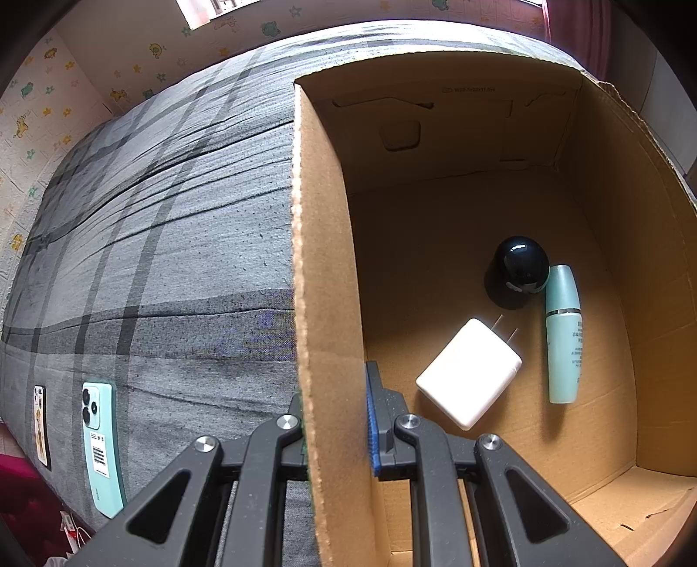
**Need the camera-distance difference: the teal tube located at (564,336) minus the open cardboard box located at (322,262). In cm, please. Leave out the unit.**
3.7

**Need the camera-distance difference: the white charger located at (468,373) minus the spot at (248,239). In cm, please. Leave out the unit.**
-9.5

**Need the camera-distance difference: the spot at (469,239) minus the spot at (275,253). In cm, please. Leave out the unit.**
-3.2

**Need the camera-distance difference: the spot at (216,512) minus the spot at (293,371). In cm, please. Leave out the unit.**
-12.0

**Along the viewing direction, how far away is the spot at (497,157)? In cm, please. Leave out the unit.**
17.8

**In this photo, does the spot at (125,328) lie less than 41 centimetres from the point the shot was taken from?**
Yes

